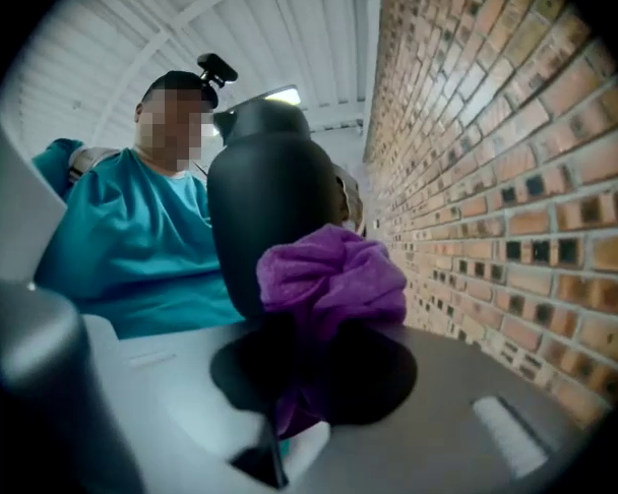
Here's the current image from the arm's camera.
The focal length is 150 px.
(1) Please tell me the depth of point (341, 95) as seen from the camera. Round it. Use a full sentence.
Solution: Along the camera's viewing axis, point (341, 95) is 1.27 m out.
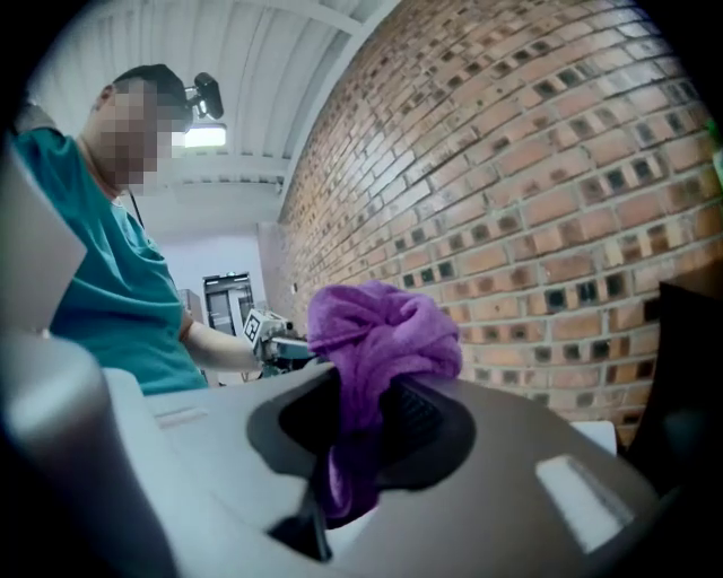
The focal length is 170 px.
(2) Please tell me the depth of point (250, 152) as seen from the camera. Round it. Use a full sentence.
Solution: Along the camera's viewing axis, point (250, 152) is 1.41 m out.
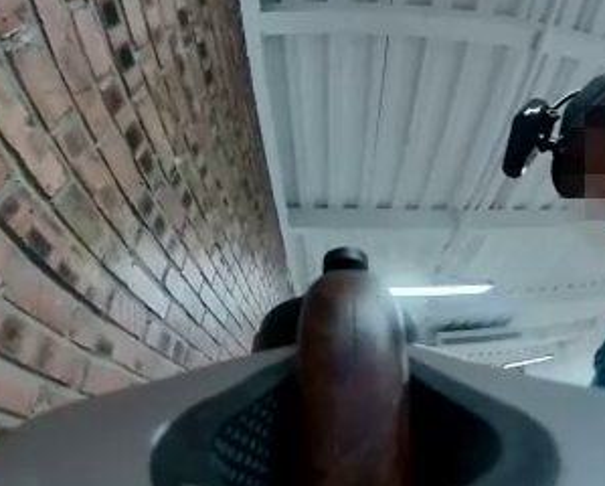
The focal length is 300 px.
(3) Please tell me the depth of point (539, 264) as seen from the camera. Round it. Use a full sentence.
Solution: Along the camera's viewing axis, point (539, 264) is 2.90 m out.
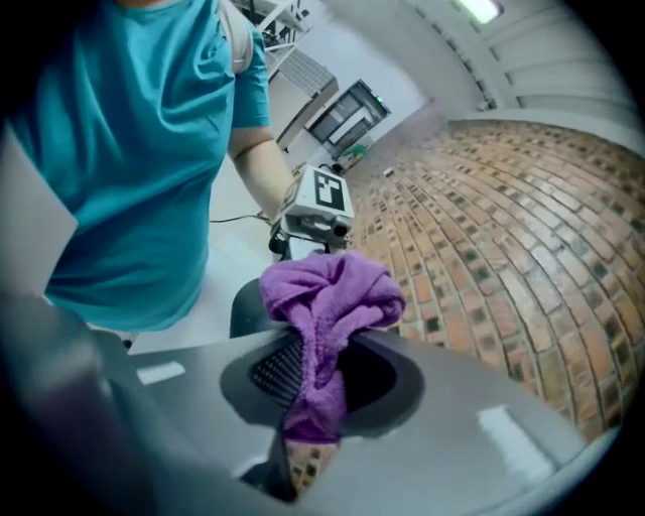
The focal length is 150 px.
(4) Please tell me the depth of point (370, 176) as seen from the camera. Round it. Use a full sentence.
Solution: Along the camera's viewing axis, point (370, 176) is 1.92 m out.
